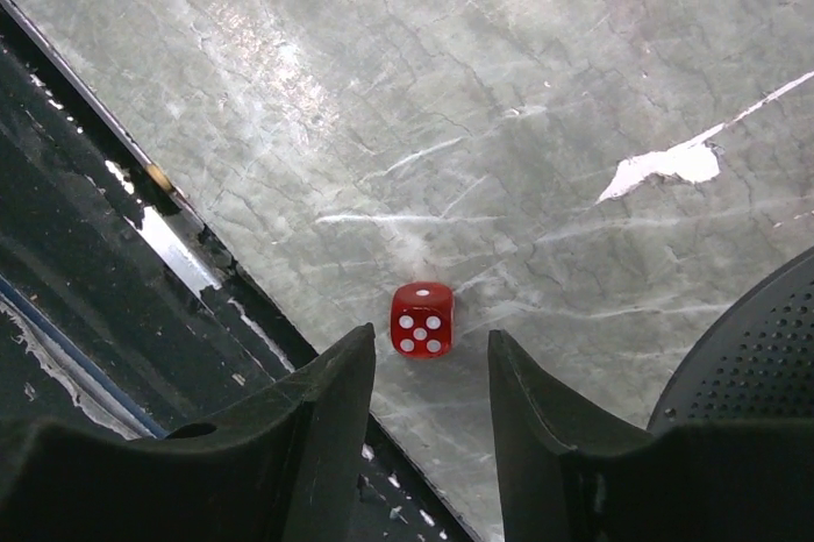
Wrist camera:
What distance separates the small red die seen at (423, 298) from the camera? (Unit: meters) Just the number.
0.145

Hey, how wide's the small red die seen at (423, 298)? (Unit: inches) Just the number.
0.7

